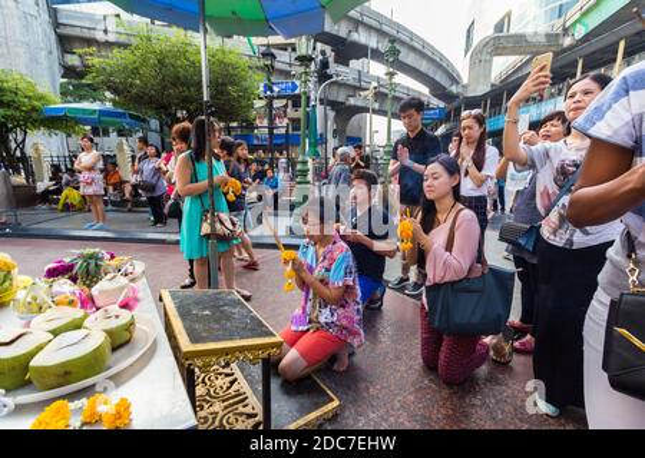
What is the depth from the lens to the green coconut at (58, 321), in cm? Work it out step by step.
Opposite edges: (29, 328), (85, 311)
True size across the view ≈ 24.6 cm
Size in pixels = √((85 − 29)² + (328 − 311)²) = 59 px
Focal length ≈ 350 px
Distance = focal length × true size ÷ size in pixels = 350 × 24.6 ÷ 59 = 145.9 cm
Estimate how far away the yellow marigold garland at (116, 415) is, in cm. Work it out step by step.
Opposite edges: (119, 397), (119, 428)
True size across the view ≈ 9.3 cm
Size in pixels = 428 − 397 = 31 px
Distance = focal length × true size ÷ size in pixels = 350 × 9.3 ÷ 31 = 105.0 cm
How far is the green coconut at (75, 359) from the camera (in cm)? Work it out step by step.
Opposite edges: (28, 368), (111, 346)
True size across the view ≈ 29.0 cm
Size in pixels = √((111 − 28)² + (368 − 346)²) = 86 px
Distance = focal length × true size ÷ size in pixels = 350 × 29.0 ÷ 86 = 118.0 cm
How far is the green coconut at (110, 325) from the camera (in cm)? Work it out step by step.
Opposite edges: (92, 313), (129, 342)
True size across the view ≈ 19.6 cm
Size in pixels = √((129 − 92)² + (342 − 313)²) = 47 px
Distance = focal length × true size ÷ size in pixels = 350 × 19.6 ÷ 47 = 146.0 cm
